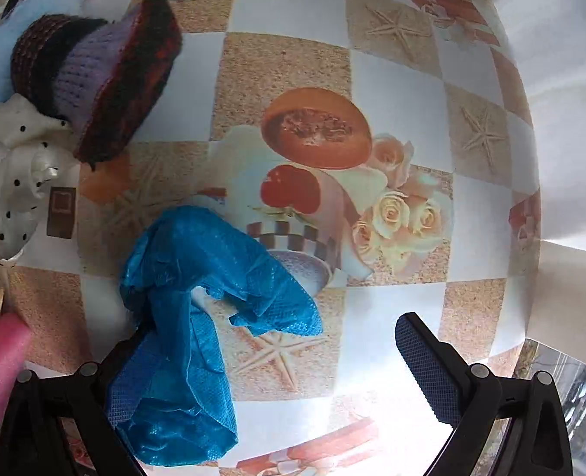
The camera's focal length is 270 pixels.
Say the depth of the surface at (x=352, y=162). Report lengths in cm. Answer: 11.9 centimetres
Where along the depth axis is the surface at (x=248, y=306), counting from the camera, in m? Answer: 0.106 metres
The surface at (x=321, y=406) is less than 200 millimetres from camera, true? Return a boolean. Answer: True
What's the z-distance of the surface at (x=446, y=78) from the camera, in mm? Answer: 127 millimetres
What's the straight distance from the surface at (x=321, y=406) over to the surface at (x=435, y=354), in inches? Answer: 3.1 inches
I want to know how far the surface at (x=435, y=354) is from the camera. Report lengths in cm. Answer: 7.6 centimetres
